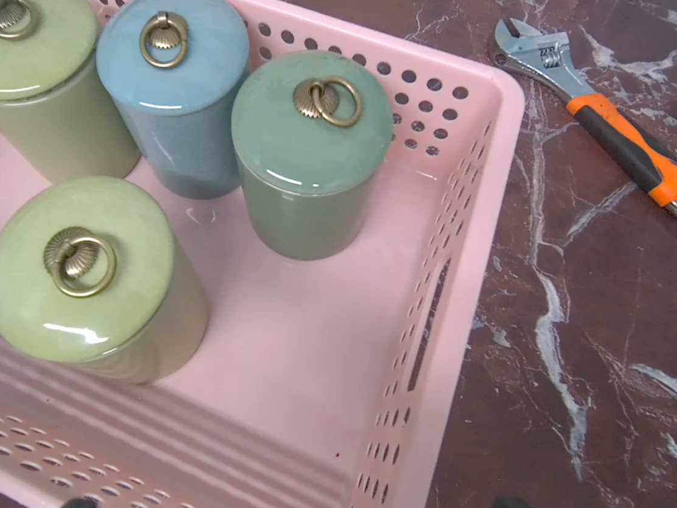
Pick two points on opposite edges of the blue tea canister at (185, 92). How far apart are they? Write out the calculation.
Physical size ≈ 6.5 cm
Opposite edges: (105, 86), (235, 96)
Size in pixels = √((235 - 105)² + (96 - 86)²) = 130 px
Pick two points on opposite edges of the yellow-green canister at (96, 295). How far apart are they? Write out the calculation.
Physical size ≈ 7.7 cm
Opposite edges: (77, 366), (128, 181)
Size in pixels = √((128 - 77)² + (366 - 181)²) = 192 px
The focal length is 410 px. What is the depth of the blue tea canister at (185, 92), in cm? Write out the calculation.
Distance from the camera = focal length · physical size / size in pixels = 410 · 6.5 / 130 = 20.5 cm
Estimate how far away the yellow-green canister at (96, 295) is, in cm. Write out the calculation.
Distance from the camera = focal length · physical size / size in pixels = 410 · 7.7 / 192 = 16.4 cm
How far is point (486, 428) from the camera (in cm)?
23.9
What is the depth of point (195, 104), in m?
0.21
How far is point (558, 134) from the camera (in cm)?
30.4
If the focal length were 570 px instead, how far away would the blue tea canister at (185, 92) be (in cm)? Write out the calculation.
Distance from the camera = focal length · physical size / size in pixels = 570 · 6.5 / 130 = 28.5 cm
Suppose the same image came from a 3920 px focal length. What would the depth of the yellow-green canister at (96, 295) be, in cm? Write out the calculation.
Distance from the camera = focal length · physical size / size in pixels = 3920 · 7.7 / 192 = 157.2 cm
